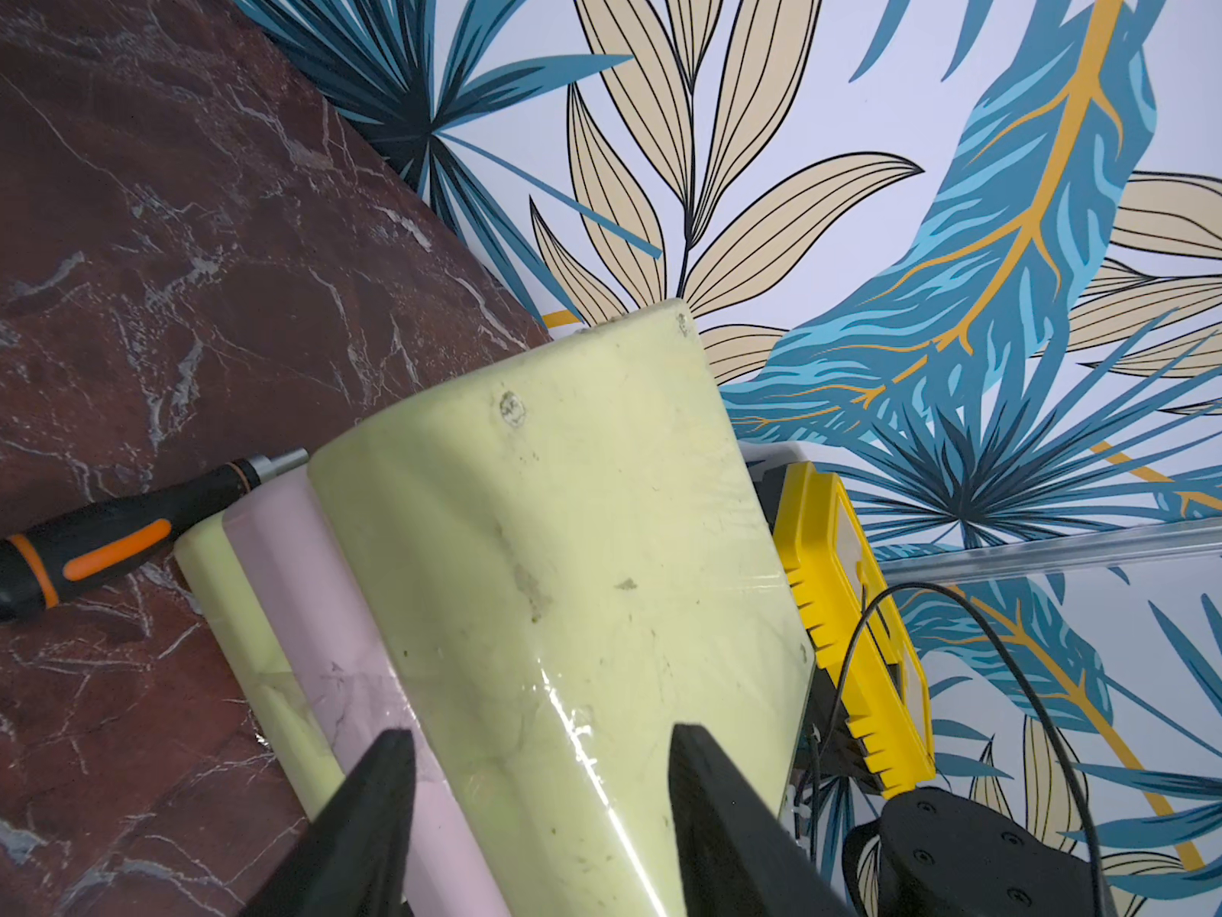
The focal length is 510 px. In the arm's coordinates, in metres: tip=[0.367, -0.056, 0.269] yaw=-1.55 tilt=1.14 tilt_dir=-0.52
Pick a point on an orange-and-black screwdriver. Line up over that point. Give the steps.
Orange-and-black screwdriver: at (30, 571)
Where the gripper would land: (150, 721)
Offset right in the picture ≈ -0.063 m
Offset up in the picture ≈ 0.053 m
Picture right, in the arm's axes = (cos(yaw), sin(yaw)) = (cos(-1.55), sin(-1.55)) = (0.021, -1.000)
Picture up, in the arm's axes = (-sin(yaw), cos(yaw)) = (1.000, 0.021)
Move = offset right * picture right + offset up * picture up = -0.063 * (0.021, -1.000) + 0.053 * (1.000, 0.021) = (0.052, 0.064) m
Goal = tip + move = (0.367, -0.056) + (0.052, 0.064) = (0.419, 0.008) m
Length of the move = sqrt(0.052^2 + 0.064^2) = 0.082 m
Lined up before the move (within 0.02 m)? 0.082 >= 0.02, so no
